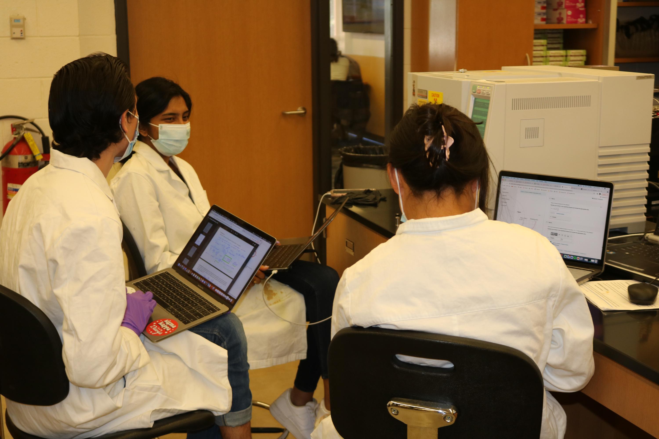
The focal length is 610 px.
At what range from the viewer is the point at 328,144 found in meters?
3.50

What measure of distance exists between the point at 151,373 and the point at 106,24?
86.6 inches

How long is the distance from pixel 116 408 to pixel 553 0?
342cm

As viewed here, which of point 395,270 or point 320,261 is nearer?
point 395,270

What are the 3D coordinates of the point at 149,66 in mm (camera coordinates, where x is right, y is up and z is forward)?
(-931, 793, 3156)

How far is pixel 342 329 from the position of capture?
1.02 metres

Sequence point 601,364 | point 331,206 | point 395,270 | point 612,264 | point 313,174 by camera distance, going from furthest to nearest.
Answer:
point 313,174 → point 331,206 → point 612,264 → point 601,364 → point 395,270

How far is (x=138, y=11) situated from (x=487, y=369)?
2.77 m

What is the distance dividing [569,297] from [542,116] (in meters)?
0.92

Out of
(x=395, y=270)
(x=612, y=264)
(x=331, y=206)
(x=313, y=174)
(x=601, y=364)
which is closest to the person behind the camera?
(x=395, y=270)

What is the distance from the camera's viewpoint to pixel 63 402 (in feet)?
4.07

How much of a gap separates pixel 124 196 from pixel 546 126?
130 cm

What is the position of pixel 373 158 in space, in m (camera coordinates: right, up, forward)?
(0.22, 0.31, 3.09)

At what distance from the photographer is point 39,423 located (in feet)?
4.23

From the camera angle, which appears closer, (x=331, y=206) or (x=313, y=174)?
(x=331, y=206)

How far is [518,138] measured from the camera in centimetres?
184

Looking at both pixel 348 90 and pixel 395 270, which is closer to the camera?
pixel 395 270

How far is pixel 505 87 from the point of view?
1788 mm

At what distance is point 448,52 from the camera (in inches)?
129

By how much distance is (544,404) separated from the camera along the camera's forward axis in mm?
1156

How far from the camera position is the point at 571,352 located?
1117 millimetres

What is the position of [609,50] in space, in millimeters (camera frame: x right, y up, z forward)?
(1667, 1006, 3623)

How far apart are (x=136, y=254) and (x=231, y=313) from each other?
1.17 feet
